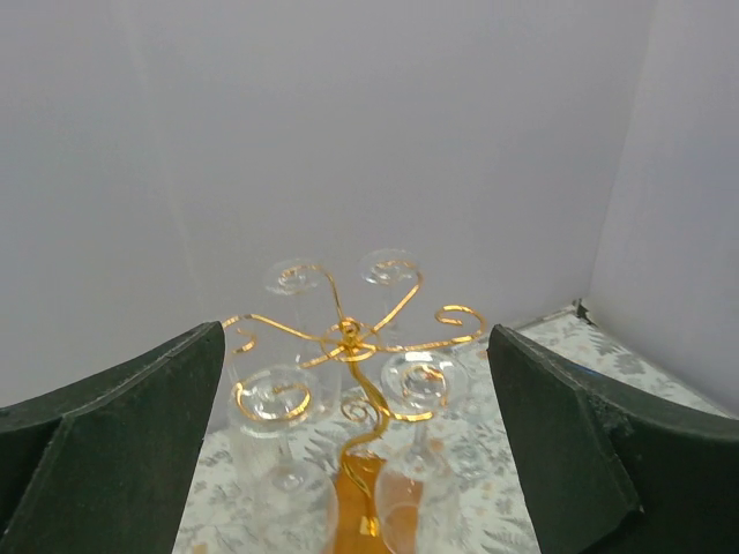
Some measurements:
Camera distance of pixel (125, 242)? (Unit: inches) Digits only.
23.3

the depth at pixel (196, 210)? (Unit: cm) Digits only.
61.3

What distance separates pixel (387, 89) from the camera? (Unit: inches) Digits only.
25.3

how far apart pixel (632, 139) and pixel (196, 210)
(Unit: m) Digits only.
0.792

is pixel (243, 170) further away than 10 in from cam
Yes

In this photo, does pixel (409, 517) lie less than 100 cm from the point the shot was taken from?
Yes

